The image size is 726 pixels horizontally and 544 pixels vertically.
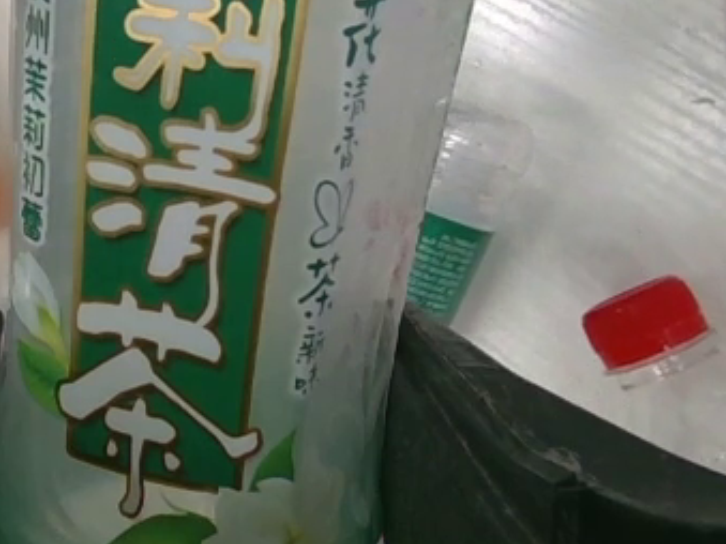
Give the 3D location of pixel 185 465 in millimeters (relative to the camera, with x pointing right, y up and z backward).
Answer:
(-20, -21, -102)

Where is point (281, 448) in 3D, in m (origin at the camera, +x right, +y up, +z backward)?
(-0.009, -0.019, -0.105)

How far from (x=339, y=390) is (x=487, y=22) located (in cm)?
25.3

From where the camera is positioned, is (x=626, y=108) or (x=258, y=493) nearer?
(x=258, y=493)

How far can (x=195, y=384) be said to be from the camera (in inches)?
3.87

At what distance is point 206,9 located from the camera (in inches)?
3.27

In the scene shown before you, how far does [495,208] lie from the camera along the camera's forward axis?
0.985 feet

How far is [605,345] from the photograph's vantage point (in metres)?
0.291

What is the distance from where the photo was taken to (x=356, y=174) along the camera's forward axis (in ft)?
0.311

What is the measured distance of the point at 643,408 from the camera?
328 millimetres

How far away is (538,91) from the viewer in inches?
12.99

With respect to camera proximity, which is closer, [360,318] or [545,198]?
[360,318]

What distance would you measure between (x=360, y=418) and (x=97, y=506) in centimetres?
3.2

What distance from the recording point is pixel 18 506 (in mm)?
106

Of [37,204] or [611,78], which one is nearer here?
[37,204]

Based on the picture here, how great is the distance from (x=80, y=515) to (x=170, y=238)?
1.42 inches

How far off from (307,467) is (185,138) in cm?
4.2

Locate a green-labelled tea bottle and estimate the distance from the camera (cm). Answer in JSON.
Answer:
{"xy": [215, 69], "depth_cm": 8.5}
